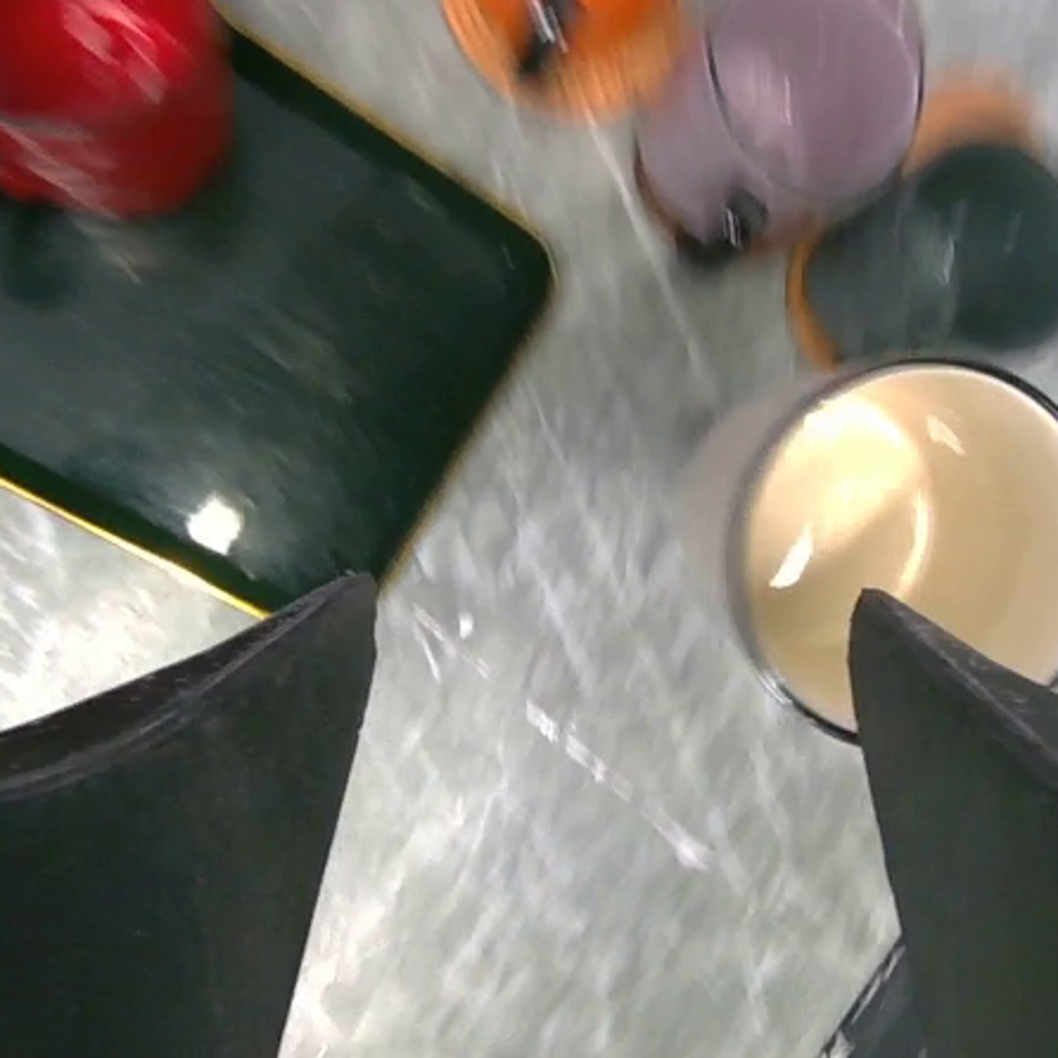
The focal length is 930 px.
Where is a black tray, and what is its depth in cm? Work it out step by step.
Position in the image: (200, 371)
Endpoints: (58, 512), (314, 85)
Span in the image = √((314 − 58)² + (512 − 85)²) = 498 px
Real span ≈ 18.5 cm
Distance from the camera = focal length × real span / span in the image = 930 × 18.5 / 498 = 34.5 cm
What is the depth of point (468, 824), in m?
0.37
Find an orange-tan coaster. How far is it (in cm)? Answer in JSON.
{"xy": [805, 321], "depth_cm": 42.3}
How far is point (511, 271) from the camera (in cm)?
38.3
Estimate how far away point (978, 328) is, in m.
0.37
